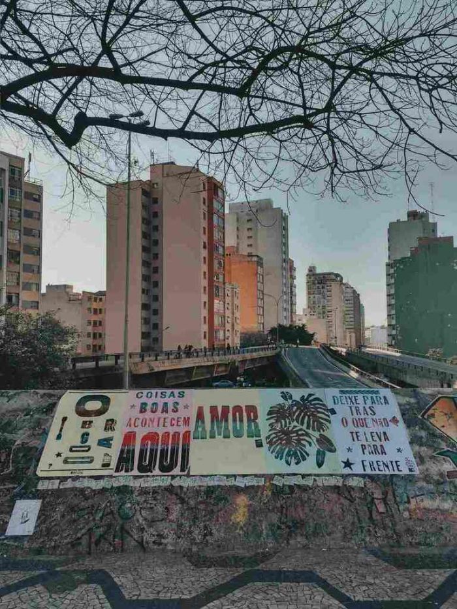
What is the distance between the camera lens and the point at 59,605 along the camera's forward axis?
3510 millimetres

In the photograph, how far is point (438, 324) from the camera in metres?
77.2

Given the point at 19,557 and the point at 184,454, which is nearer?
the point at 19,557

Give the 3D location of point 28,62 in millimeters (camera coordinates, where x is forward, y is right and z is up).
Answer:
(4328, -2007, 2430)

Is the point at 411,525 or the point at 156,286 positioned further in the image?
the point at 156,286

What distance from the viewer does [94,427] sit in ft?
18.0

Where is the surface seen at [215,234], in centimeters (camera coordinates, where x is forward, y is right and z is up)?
(6812, -201, 1113)

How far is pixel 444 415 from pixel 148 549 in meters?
4.01

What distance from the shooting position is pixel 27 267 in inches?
2026

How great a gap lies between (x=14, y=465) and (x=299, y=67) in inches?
211

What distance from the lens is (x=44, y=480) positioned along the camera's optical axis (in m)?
4.96

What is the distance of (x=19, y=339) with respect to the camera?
15.7m

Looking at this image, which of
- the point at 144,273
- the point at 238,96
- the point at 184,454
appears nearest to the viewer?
the point at 238,96

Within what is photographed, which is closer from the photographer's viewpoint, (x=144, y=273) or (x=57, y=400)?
(x=57, y=400)

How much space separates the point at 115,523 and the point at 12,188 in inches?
2091

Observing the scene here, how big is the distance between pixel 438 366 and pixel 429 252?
3997cm

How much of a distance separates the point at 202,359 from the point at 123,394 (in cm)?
3463

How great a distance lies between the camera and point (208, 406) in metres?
5.64

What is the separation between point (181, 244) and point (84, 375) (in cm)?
4254

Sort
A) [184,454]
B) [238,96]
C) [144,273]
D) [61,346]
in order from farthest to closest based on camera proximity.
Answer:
[144,273], [61,346], [184,454], [238,96]

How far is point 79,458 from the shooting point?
5148 millimetres

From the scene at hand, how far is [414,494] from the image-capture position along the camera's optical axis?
4.93m

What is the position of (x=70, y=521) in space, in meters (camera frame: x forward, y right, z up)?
(4.66, -1.71, -2.35)
